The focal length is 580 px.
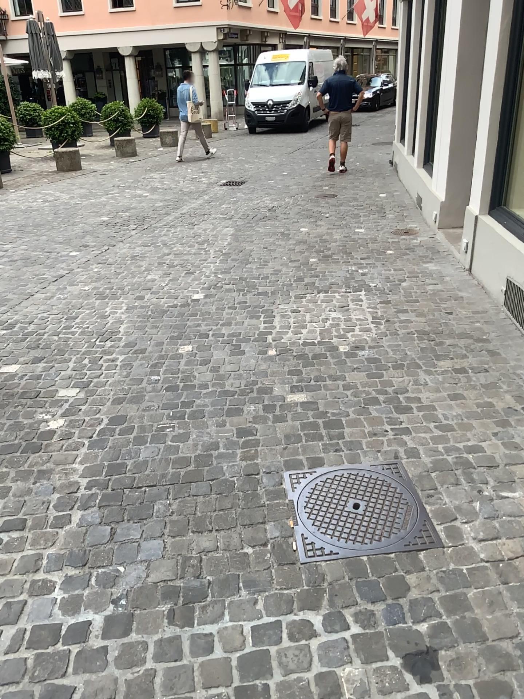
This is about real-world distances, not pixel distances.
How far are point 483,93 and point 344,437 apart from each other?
3047 millimetres

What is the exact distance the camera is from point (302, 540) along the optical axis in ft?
7.03

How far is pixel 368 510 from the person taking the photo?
227cm

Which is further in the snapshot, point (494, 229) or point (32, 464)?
point (494, 229)

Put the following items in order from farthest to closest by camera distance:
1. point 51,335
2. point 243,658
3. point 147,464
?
1. point 51,335
2. point 147,464
3. point 243,658

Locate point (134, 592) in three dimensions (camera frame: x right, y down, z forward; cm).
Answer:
(-43, 85, 198)

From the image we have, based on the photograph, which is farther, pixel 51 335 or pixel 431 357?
pixel 51 335

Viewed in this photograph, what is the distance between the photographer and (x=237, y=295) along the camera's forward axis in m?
4.63

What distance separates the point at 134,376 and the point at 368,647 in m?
2.18

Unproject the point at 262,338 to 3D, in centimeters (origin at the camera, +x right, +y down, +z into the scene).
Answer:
(1, -2, 385)

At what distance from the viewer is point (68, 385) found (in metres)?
3.43

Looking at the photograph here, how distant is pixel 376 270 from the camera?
490 cm

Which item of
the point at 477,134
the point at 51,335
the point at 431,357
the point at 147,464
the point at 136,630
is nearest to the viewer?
the point at 136,630

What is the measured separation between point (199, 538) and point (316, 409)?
1037 mm

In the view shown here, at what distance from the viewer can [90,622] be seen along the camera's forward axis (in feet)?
6.15

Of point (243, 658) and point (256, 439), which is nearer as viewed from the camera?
point (243, 658)

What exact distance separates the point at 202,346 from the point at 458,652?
248 centimetres

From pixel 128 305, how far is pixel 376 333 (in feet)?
6.52

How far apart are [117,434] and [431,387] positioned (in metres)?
1.66

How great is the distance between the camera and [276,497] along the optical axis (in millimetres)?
2391

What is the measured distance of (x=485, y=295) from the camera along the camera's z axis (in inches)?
167

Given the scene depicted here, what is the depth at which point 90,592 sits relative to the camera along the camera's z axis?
78.1 inches

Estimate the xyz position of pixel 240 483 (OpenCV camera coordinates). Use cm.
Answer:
(-9, 61, 249)
